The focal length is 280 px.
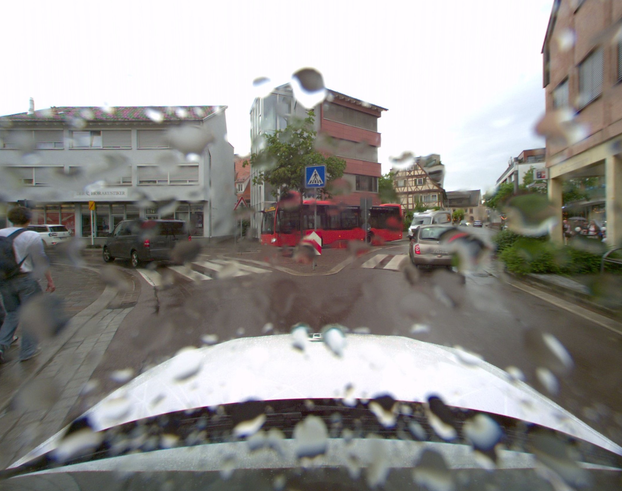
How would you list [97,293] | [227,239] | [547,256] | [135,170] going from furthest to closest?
[227,239] > [135,170] > [547,256] > [97,293]

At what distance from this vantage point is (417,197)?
48.1 meters

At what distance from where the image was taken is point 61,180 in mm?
21331

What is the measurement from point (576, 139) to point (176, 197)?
22355 millimetres

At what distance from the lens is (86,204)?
22981 mm

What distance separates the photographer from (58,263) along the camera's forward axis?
352cm

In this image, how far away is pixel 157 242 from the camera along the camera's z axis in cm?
1045

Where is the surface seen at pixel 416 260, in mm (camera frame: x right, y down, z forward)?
(3317, 443, 8908)

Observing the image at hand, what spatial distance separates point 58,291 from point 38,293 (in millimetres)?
217

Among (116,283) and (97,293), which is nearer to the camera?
(97,293)

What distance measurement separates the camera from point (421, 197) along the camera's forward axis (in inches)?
1881

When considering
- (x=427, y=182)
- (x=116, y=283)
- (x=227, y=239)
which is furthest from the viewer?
(x=427, y=182)

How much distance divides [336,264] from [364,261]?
2.26 m

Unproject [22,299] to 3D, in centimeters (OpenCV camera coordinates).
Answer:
(-341, 62, 348)

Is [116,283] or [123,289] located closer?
[123,289]

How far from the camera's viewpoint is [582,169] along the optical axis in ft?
30.1

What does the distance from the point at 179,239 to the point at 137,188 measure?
1355 cm

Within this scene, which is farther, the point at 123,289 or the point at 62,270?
the point at 123,289

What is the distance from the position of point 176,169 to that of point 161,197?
2.38 meters

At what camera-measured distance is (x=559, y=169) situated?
10.2 metres

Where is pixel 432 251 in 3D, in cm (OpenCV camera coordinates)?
(362, 15, 843)

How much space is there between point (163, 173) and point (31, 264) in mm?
20192

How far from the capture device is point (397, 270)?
9.18m
